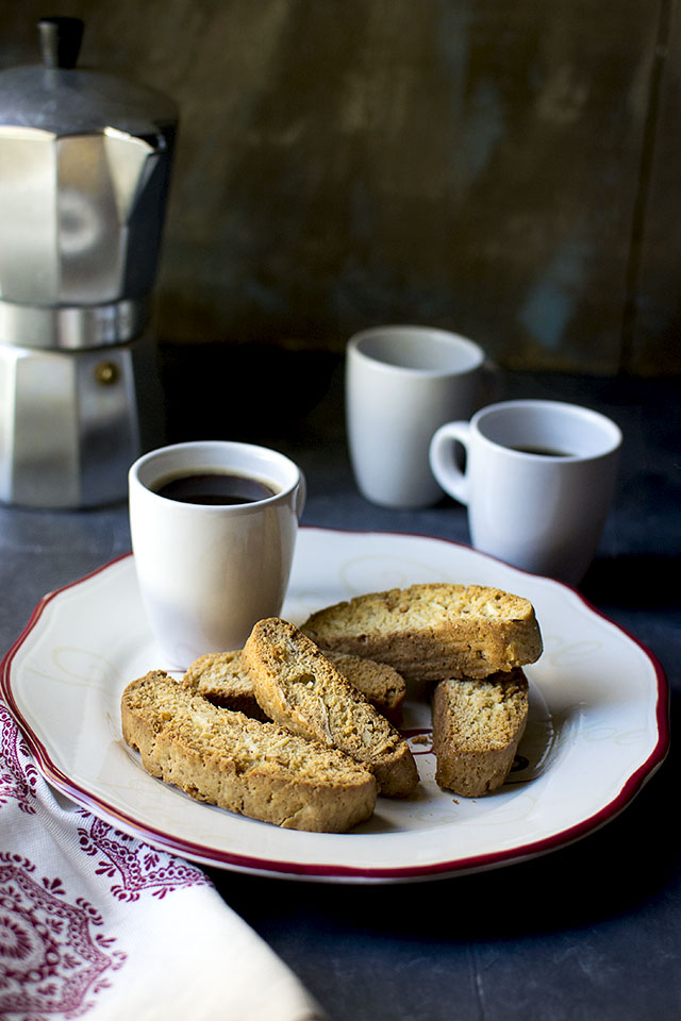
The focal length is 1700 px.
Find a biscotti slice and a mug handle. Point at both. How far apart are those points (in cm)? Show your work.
Biscotti slice: pixel (242, 759), depth ≈ 54.0 cm
Mug handle: pixel (448, 462), depth ≈ 74.0 cm
Gap across the image ≈ 12.7 cm
Depth gap = 74.0 − 54.0 = 20.0 cm
Total distance = √(gap across the image² + depth gap²) = √(12.7² + 20.0²) = 23.7 cm
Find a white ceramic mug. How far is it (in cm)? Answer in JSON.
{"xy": [212, 545], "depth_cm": 60.5}
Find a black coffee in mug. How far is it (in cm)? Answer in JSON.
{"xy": [214, 488], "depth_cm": 64.1}
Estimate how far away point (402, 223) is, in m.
0.914
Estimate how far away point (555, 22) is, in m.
0.857
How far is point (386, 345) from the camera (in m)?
0.810
